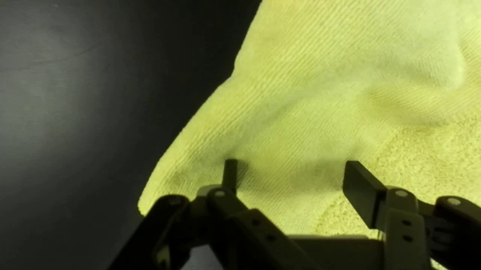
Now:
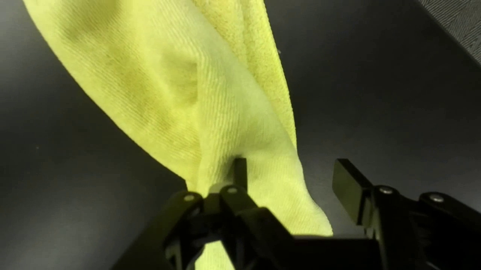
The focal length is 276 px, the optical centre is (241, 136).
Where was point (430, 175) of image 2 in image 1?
out of view
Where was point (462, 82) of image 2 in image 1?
out of view
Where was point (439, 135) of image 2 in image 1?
out of view
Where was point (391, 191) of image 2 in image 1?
on the gripper
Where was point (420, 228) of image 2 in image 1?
on the gripper
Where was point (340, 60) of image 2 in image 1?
out of view
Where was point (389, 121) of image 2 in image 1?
out of view
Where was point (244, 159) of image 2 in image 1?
moved
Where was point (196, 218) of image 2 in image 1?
on the gripper
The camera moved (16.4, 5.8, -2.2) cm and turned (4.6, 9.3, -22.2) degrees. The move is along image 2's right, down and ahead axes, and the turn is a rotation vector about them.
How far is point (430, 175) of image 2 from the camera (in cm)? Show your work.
Same point in image 1: out of view, so can't triangulate
Depth by eye: about 22.2 cm
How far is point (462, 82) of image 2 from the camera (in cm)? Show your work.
Same point in image 1: out of view, so can't triangulate
Depth by eye: about 21.5 cm
